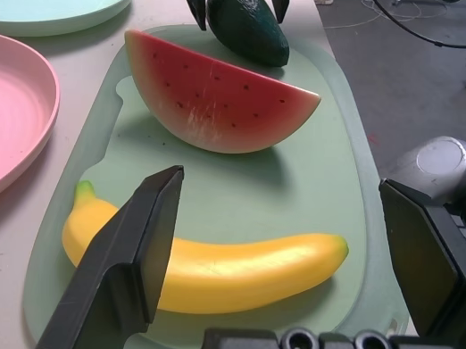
(1) Longest visible extent of the watermelon wedge at (223, 107)?
Solution: Best guess, 11.6 cm.
(2) farther from camera: the banana at (212, 278) or the avocado at (241, 20)?
Solution: It would be the avocado.
(3) How far do you reckon the watermelon wedge at (223, 107) is from the banana at (212, 278)?
Solution: Looks like 11.4 cm.
